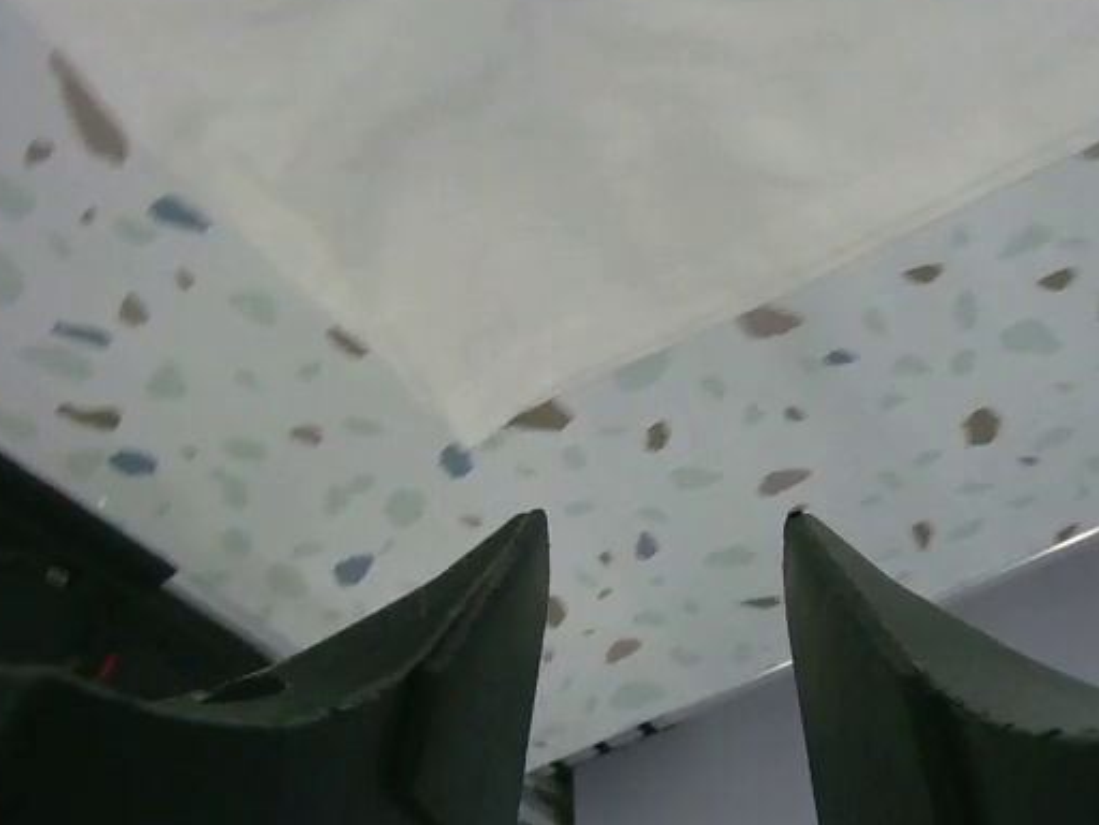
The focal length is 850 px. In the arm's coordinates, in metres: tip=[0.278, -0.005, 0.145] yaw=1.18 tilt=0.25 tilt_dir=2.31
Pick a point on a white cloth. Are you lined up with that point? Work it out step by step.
White cloth: at (541, 134)
Where the gripper would land: (617, 212)
Gap right in the picture ≈ -0.021 m
Gap up in the picture ≈ 0.025 m
Picture right, in the arm's axes = (cos(yaw), sin(yaw)) = (cos(1.18), sin(1.18)) = (0.381, 0.925)
Picture up, in the arm's axes = (-sin(yaw), cos(yaw)) = (-0.925, 0.381)
Move = gap right × picture right + gap up × picture up = -0.021 × (0.381, 0.925) + 0.025 × (-0.925, 0.381) = (-0.031, -0.010) m
Goal = tip + move = (0.278, -0.005) + (-0.031, -0.010) = (0.247, -0.015) m
Distance to move = √((-0.031)² + (-0.010)²) = 0.033 m
Lined up (within 0.02 m)? 0.033 ≥ 0.02, so no
